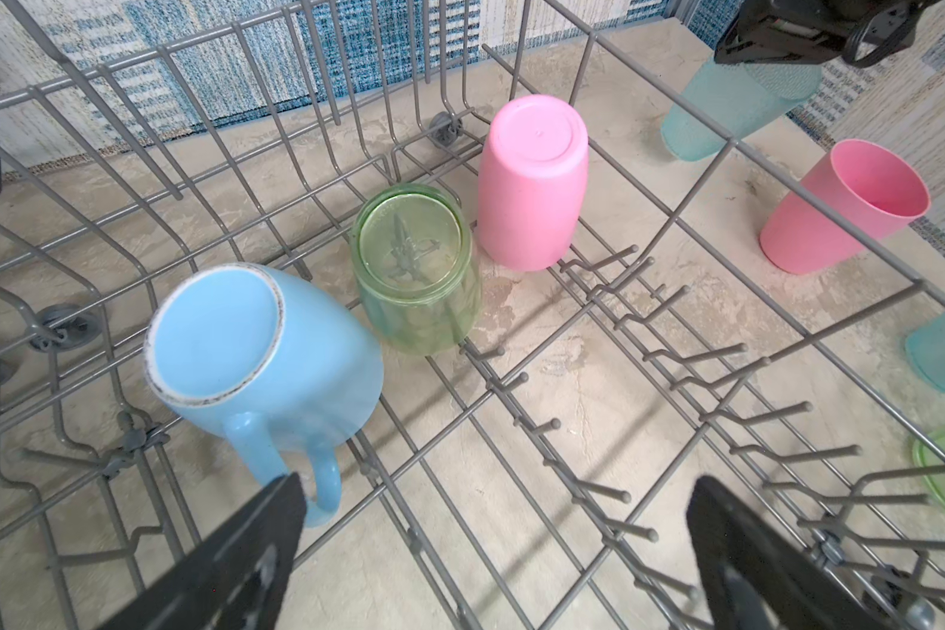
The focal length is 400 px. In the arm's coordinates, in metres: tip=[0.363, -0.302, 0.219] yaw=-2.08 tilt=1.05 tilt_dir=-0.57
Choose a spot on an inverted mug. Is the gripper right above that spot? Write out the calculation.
Inverted mug: pixel (266, 350)
Spot straight below the gripper: (458, 534)
Offset right in the picture ~ -0.084 m
Offset up in the picture ~ 0.055 m
Picture right, in the arm's axes = (cos(yaw), sin(yaw)) = (cos(-2.08), sin(-2.08)) = (-0.487, -0.873)
Picture up, in the arm's axes = (-sin(yaw), cos(yaw)) = (0.873, -0.487)
Move = offset right * picture right + offset up * picture up = -0.084 * (-0.487, -0.873) + 0.055 * (0.873, -0.487) = (0.089, 0.047) m
Goal = tip + move = (0.363, -0.302) + (0.089, 0.047) = (0.452, -0.255) m
Distance to move = sqrt(0.089**2 + 0.047**2) = 0.101 m
Lined up (within 0.02 m)? 0.101 >= 0.02, so no
